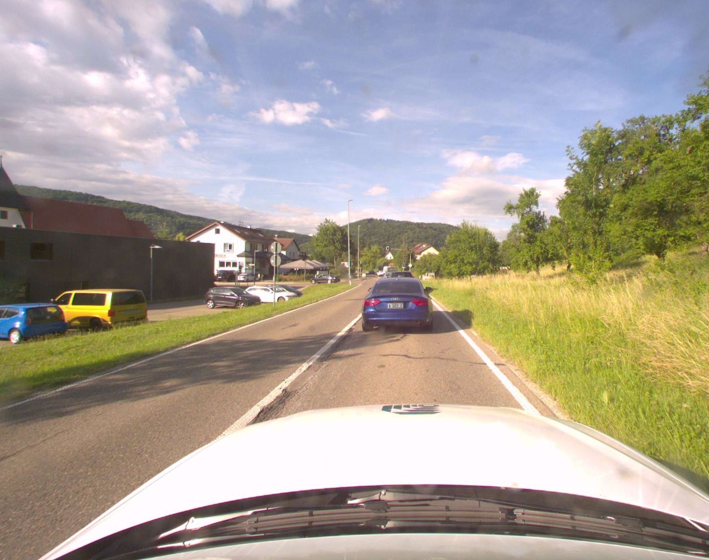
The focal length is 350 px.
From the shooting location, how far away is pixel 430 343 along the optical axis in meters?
7.44

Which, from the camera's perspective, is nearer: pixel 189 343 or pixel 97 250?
pixel 189 343

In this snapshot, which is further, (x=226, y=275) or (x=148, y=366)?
(x=226, y=275)

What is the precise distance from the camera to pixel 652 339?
14.4 feet

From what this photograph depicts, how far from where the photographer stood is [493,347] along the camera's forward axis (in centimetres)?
672

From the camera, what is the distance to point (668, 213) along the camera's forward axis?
1701 centimetres

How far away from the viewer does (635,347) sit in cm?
476

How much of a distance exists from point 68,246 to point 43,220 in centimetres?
5577

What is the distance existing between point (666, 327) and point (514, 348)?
2.36 meters

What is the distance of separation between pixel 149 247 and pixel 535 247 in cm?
3455

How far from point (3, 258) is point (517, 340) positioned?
106 feet

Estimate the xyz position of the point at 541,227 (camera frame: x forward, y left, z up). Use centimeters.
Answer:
(2906, -1677, 463)

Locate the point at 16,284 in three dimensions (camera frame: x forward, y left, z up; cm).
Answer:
(2542, 2067, -24)

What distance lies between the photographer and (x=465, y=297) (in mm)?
17193

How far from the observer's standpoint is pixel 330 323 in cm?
1079

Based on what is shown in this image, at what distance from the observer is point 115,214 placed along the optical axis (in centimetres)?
8350

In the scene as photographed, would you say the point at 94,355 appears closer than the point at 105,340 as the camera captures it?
Yes

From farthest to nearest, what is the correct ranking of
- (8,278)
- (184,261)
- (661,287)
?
(184,261) → (8,278) → (661,287)

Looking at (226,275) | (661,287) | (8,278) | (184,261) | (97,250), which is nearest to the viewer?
(661,287)

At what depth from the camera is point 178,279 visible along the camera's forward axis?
38.3 metres

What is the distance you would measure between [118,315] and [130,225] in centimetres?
7910

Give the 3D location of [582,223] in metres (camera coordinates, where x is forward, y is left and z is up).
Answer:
(12.59, -9.00, 2.19)

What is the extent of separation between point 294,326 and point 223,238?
60.3 m
